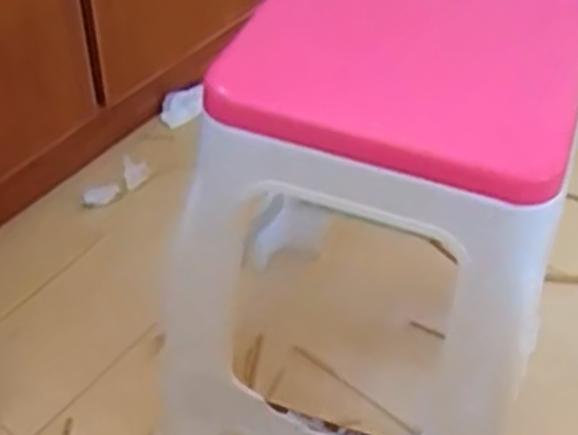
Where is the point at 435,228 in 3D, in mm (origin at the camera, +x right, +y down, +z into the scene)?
(103, 8, 587)

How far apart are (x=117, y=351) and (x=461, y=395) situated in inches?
17.45

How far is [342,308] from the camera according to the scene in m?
1.120

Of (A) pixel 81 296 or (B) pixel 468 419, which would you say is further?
(A) pixel 81 296

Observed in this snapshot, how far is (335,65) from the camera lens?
69.7cm

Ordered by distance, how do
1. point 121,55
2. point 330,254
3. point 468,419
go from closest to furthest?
point 468,419 → point 330,254 → point 121,55

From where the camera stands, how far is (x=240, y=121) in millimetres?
595

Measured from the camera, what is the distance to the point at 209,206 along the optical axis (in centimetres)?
64.7

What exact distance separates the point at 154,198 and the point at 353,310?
1.000 feet

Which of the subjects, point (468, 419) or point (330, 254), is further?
point (330, 254)

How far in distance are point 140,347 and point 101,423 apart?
10.7 centimetres

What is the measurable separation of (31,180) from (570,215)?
0.703 metres

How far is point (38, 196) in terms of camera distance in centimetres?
108.5

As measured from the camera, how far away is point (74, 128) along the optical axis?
3.476ft

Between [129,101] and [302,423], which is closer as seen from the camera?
[302,423]

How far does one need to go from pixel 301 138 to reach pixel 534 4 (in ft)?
0.862

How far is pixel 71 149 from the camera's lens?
1086 millimetres

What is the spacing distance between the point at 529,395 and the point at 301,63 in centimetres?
51.2

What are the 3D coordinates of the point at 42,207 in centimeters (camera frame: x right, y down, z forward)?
(-31.4, -1.2, 106.4)

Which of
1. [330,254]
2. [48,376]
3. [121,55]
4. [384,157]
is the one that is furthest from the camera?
[121,55]

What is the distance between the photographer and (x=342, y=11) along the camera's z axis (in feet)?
2.284

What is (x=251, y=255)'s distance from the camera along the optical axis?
105.9 centimetres

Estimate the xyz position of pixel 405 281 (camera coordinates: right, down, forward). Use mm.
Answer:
(154, 84, 1097)
